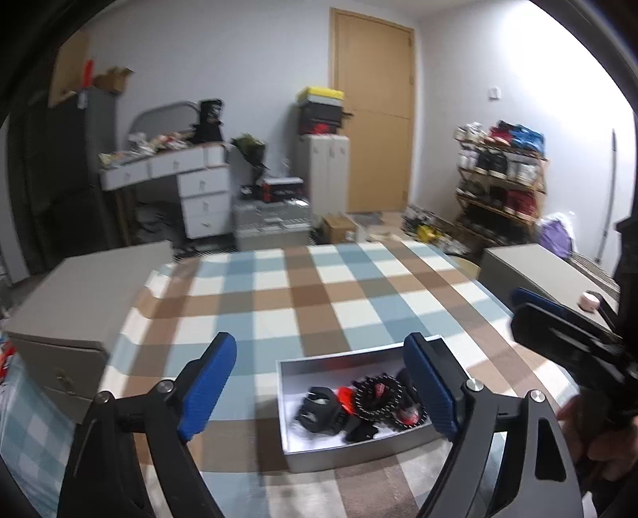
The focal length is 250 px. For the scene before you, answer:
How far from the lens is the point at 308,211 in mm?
1440

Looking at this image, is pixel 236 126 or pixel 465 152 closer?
pixel 465 152

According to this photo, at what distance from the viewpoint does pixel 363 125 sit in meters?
1.915

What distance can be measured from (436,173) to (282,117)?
147.5 cm

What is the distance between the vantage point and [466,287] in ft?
1.461

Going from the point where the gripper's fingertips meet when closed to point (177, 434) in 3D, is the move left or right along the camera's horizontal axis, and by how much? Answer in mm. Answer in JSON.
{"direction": "left", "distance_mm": 39}

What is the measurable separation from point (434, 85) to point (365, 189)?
1324 mm

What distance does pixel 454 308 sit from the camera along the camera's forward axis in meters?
0.386

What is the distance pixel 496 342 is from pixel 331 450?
12.46 inches

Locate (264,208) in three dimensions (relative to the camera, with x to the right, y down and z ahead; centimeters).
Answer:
(-31.6, -37.1, 136.0)

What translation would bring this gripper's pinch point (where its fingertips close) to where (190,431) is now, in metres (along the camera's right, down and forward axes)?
(-0.041, 0.015, -0.073)

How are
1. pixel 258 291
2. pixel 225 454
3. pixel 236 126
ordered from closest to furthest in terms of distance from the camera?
pixel 225 454
pixel 258 291
pixel 236 126

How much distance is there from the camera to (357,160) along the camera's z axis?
207.7 centimetres

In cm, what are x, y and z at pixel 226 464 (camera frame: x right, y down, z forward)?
(-8.9, 18.3, 16.8)

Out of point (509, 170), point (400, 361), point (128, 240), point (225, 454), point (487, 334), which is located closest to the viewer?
point (225, 454)

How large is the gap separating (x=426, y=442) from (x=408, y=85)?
2672 millimetres

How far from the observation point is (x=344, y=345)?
320mm

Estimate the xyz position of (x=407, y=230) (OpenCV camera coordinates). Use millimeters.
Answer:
(702, -340, 1856)

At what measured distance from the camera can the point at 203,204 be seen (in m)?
1.456

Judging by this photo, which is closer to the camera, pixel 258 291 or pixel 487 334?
pixel 487 334

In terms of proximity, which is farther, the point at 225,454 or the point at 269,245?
the point at 269,245

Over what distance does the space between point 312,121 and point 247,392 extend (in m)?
1.689

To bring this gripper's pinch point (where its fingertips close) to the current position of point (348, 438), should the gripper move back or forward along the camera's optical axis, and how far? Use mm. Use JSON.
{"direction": "forward", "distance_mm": 68}

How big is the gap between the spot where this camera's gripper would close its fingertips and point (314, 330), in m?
0.221

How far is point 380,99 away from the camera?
1812 mm

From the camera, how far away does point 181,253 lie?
1532 millimetres

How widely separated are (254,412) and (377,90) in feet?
8.065
